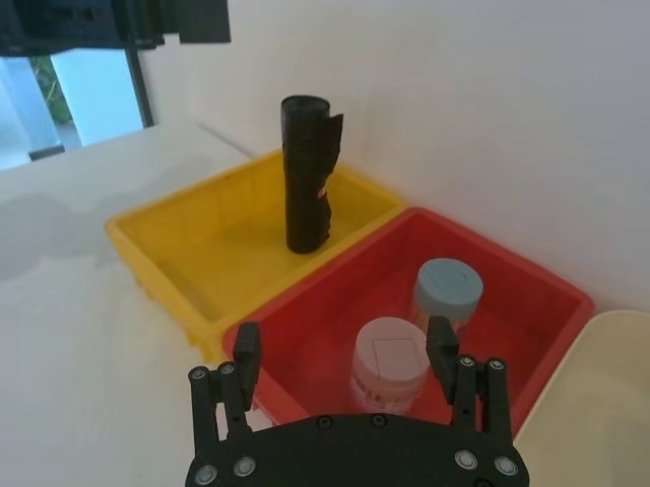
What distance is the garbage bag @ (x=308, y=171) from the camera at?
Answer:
37.7 centimeters
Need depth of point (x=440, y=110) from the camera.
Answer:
39.1 centimeters
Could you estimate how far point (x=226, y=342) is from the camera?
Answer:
29.9 centimeters
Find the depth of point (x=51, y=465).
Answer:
30.0 centimeters
